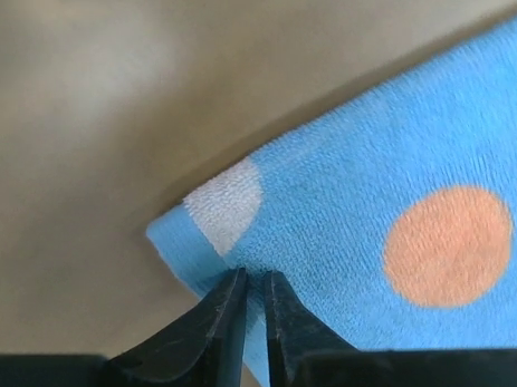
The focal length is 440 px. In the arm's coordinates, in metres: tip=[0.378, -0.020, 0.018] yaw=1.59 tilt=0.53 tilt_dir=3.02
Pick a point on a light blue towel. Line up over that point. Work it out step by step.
Light blue towel: at (444, 212)
Where the gripper would land: (253, 274)
Offset right in the picture: about 0.067 m
Offset up in the picture: about 0.020 m
Picture right, in the arm's axes = (cos(yaw), sin(yaw)) = (cos(1.59), sin(1.59)) = (-0.019, 1.000)
Picture up, in the arm's axes = (-sin(yaw), cos(yaw)) = (-1.000, -0.019)
Move = offset right * picture right + offset up * picture up = 0.067 * (-0.019, 1.000) + 0.020 * (-1.000, -0.019) = (-0.021, 0.067) m
Goal = tip + move = (0.378, -0.020) + (-0.021, 0.067) = (0.357, 0.047) m
Length of the move = sqrt((-0.021)^2 + 0.067^2) = 0.070 m
Lined up before moving (within 0.02 m)? 0.070 >= 0.02, so no
